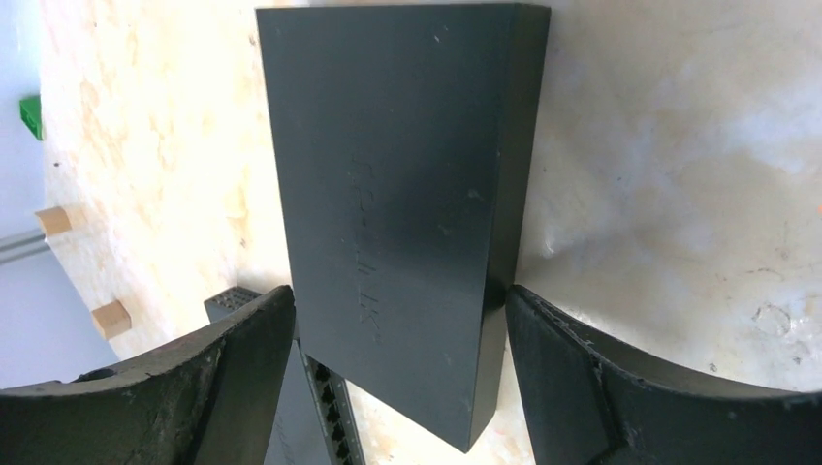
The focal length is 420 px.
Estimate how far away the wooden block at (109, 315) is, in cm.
50.9
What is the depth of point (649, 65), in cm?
10.5
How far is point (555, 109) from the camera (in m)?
0.12
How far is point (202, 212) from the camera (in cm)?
28.7
